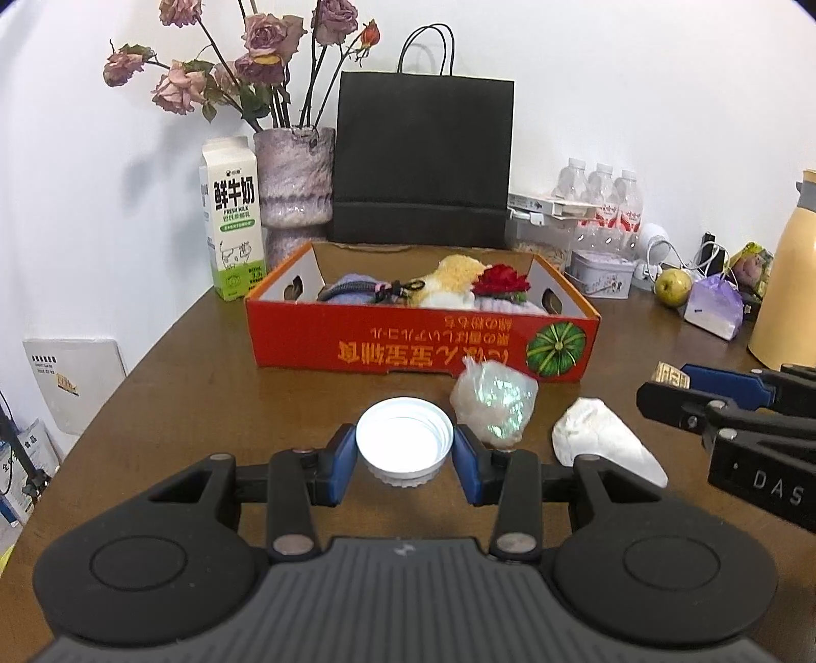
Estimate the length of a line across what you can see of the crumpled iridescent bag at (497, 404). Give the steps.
True size ~ 5.6 cm
Opposite edges: (453, 386), (530, 418)
Apparent size = sqrt((530 - 453)**2 + (418 - 386)**2) = 83 px
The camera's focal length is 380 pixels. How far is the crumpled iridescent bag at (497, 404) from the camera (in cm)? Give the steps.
Depth = focal length * true size / apparent size = 380 * 5.6 / 83 = 25.6 cm
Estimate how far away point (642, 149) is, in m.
0.575
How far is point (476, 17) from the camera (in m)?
0.465
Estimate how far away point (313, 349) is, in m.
0.337
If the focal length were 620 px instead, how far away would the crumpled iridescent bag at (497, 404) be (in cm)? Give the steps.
Depth = focal length * true size / apparent size = 620 * 5.6 / 83 = 41.8 cm
